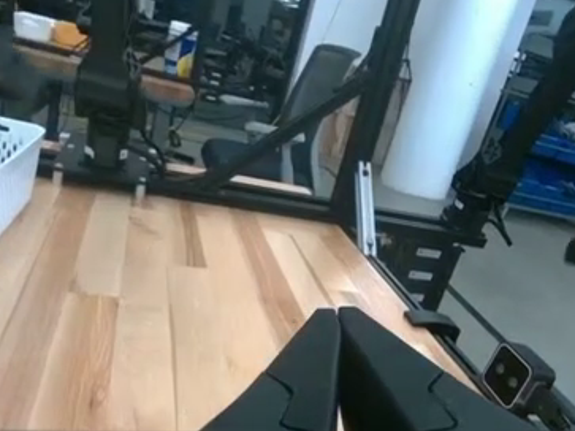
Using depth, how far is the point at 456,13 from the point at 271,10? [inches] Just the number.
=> 58.5
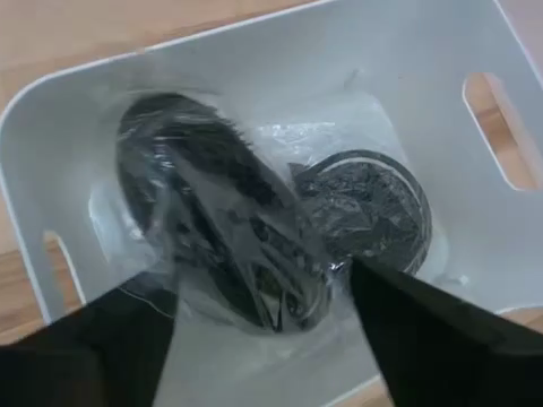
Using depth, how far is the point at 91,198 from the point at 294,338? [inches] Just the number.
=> 4.8
